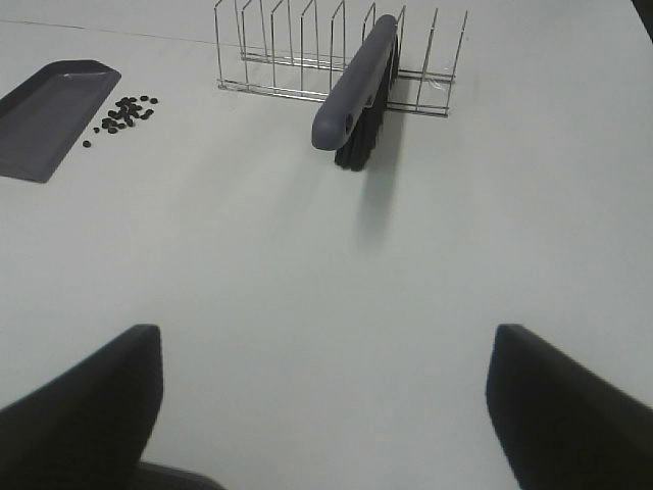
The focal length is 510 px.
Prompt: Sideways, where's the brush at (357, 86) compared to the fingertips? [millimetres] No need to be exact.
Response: 33 mm right

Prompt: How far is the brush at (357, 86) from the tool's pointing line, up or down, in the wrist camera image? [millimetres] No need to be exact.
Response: 29 mm up

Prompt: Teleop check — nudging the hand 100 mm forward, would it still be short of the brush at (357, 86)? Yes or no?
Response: yes

